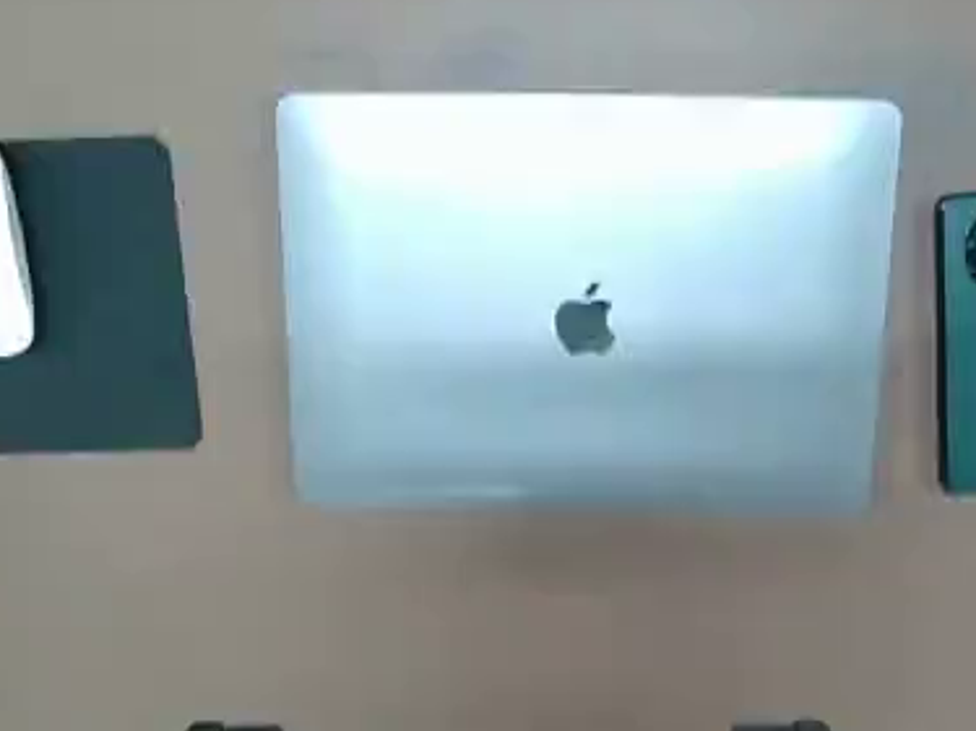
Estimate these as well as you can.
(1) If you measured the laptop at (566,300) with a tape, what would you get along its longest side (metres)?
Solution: 0.305
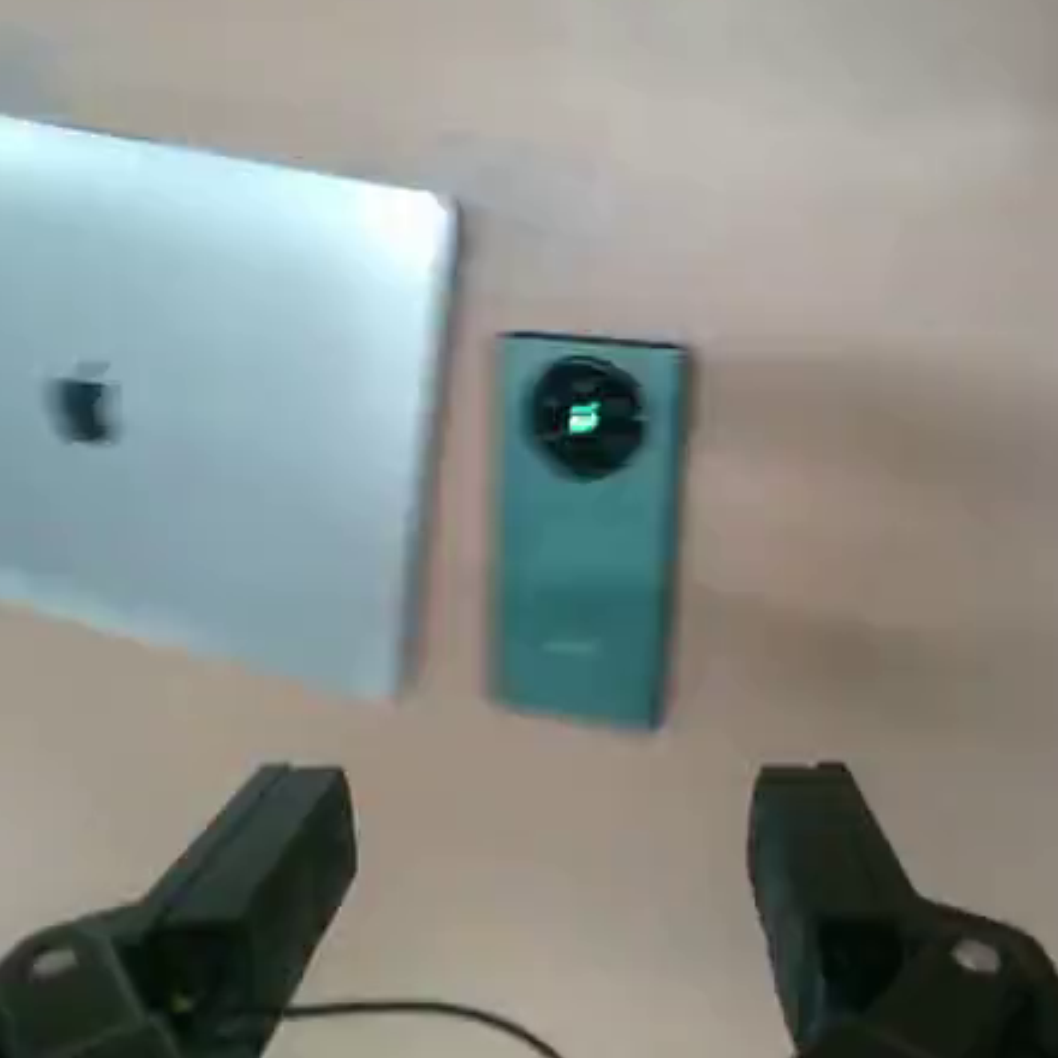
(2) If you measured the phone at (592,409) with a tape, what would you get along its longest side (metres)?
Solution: 0.153
